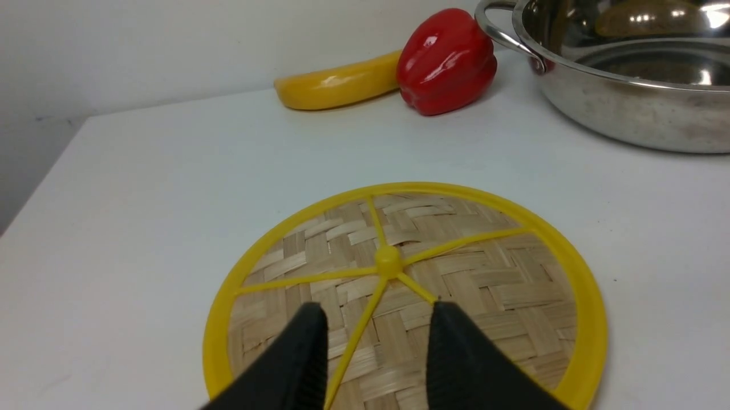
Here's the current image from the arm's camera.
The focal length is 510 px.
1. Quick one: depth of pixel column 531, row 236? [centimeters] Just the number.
31.4
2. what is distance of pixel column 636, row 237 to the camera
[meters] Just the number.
0.322
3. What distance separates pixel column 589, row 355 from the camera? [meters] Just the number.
0.249
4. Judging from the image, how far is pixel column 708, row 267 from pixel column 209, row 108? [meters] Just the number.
0.461
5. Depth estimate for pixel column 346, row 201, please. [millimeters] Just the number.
372
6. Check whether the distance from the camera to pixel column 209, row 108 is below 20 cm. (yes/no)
No.
